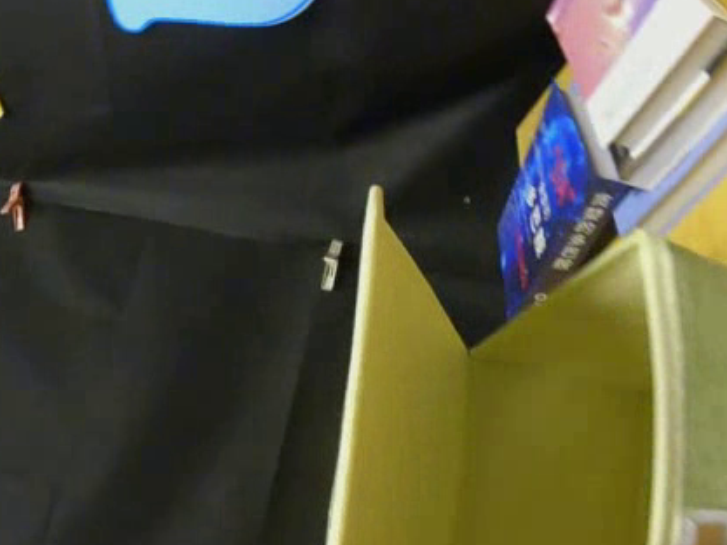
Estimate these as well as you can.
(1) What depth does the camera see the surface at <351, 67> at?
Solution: It's roughly 83.3 cm from the lens.
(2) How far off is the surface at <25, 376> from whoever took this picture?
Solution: About 96.9 cm.
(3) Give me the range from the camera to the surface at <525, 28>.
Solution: 72.5 cm or so.
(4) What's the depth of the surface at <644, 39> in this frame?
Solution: It's 35.4 cm away.
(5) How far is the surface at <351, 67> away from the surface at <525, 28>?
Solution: Looks like 26.9 cm.
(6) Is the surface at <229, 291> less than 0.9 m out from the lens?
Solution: No
